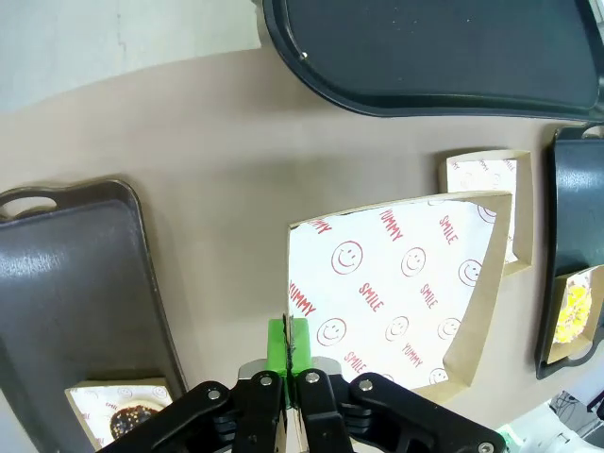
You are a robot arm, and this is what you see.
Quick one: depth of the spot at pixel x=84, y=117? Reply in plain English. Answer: Estimated at 11.2 inches.
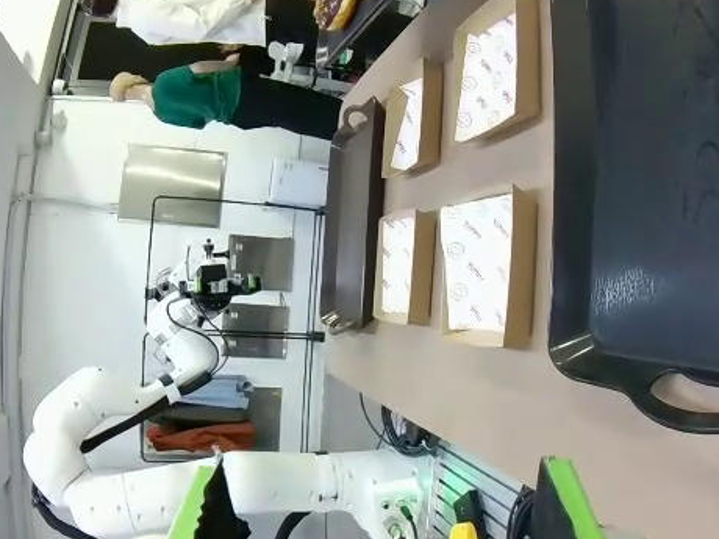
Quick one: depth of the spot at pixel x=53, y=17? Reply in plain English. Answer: Estimated at 141.1 inches.
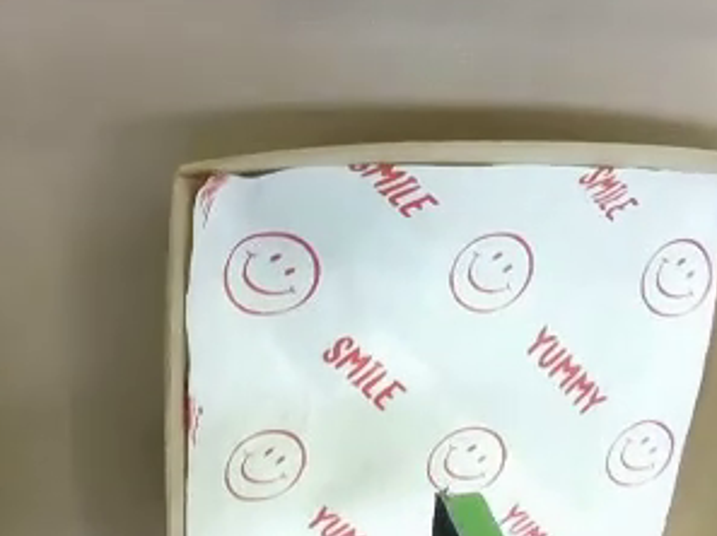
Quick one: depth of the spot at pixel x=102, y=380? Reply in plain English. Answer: Estimated at 6.8 inches.
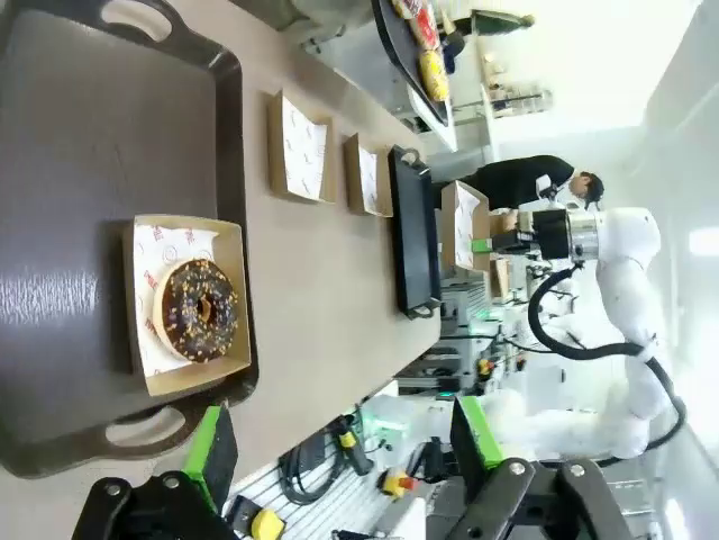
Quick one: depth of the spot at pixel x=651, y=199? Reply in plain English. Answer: Estimated at 132.6 inches.
